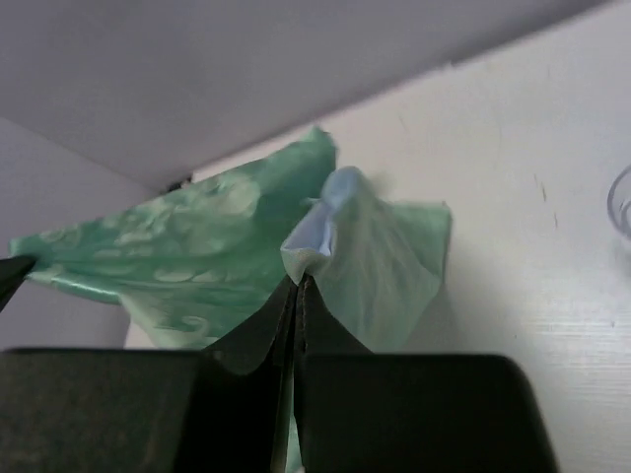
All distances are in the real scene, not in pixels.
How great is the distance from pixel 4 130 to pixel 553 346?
100.4cm

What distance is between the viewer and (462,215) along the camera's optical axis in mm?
461

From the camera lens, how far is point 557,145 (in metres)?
0.422

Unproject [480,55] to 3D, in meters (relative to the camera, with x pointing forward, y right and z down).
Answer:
(0.528, 0.227, -0.258)

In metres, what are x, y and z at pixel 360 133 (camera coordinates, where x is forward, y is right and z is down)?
(0.617, 0.071, -0.174)

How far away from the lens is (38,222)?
794 mm

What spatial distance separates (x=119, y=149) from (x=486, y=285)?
2.641 ft

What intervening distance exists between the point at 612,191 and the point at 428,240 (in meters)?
0.185

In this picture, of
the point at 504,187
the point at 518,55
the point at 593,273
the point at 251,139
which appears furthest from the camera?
the point at 251,139

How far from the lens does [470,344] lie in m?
0.405

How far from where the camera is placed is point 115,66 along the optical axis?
0.628 metres

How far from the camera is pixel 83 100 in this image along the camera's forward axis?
0.712 m

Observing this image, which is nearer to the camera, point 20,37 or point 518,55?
point 518,55

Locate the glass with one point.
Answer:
(620, 207)

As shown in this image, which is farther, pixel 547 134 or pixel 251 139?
pixel 251 139

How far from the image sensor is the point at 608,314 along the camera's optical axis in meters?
0.342

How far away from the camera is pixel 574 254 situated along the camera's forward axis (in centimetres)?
37.5

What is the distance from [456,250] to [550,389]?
0.168 metres
